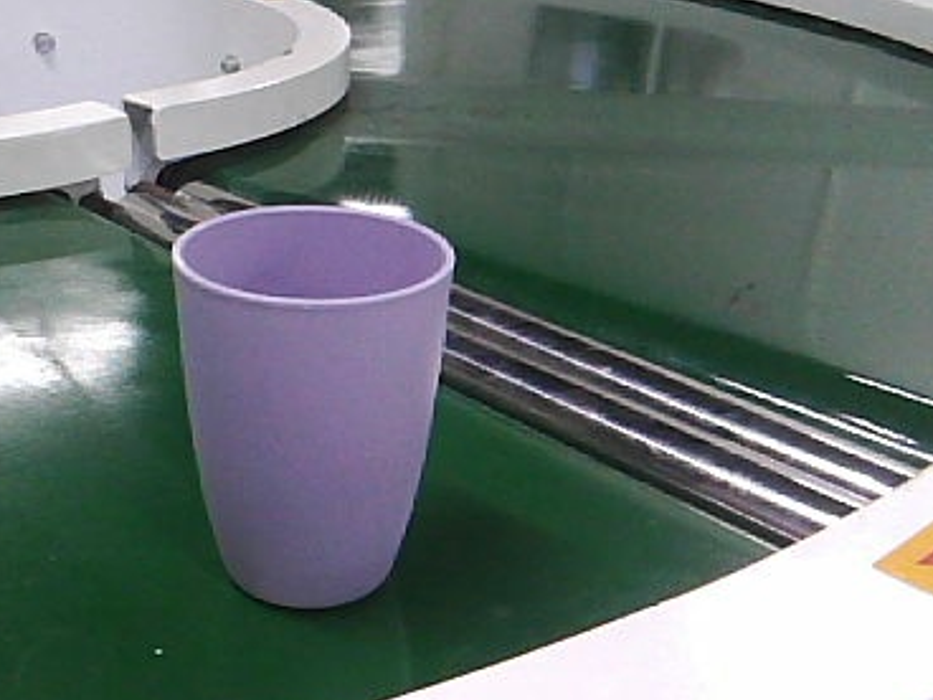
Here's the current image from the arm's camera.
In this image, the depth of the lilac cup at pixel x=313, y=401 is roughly 32.5 cm.
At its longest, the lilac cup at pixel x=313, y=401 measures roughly 12.0 cm.
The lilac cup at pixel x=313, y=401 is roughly 6.8 cm across.
